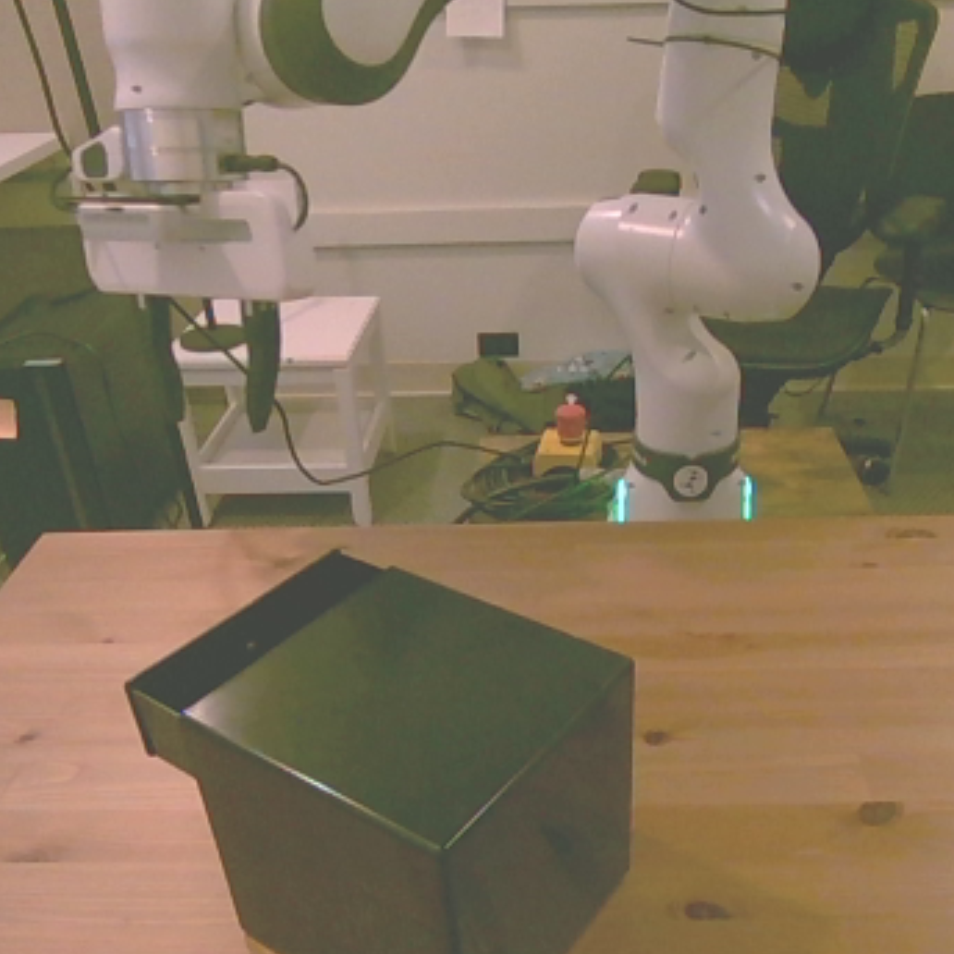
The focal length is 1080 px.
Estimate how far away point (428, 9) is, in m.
0.734
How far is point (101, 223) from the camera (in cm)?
81.5
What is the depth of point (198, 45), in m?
0.723
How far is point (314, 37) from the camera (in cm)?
69.2
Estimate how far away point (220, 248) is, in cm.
76.9
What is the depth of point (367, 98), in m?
0.735
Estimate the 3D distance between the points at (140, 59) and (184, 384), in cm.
23.7
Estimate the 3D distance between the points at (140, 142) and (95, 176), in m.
0.066
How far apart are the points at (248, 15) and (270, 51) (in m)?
0.037
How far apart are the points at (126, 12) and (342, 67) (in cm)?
14.7
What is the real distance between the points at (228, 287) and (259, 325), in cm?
3.4
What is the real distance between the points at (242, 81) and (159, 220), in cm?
11.5
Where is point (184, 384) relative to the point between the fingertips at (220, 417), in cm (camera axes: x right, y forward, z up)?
-3.3, 1.5, 2.9
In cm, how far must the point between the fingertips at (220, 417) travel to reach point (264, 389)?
5.7
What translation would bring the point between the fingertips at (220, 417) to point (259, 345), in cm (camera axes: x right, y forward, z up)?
4.4, -5.6, 4.3
